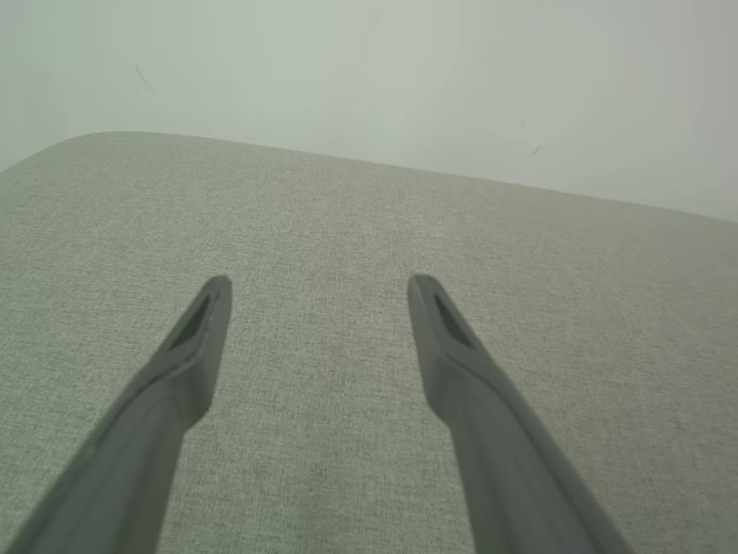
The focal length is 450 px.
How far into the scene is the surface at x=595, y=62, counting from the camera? 24.1 in
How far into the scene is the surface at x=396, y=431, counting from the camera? 8.2 in
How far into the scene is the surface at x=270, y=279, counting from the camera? 10.7 in
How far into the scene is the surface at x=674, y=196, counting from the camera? 28.2 in
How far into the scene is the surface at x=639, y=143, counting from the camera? 26.5 in
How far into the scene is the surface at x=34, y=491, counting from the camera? 6.2 in
